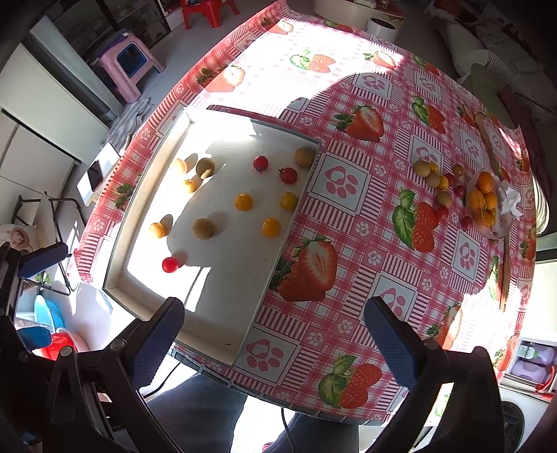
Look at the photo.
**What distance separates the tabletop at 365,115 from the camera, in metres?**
0.285

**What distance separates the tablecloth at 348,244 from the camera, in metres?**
0.259

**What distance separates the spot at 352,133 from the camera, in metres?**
0.281

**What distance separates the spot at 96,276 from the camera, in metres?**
0.247

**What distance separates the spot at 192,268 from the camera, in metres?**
0.256

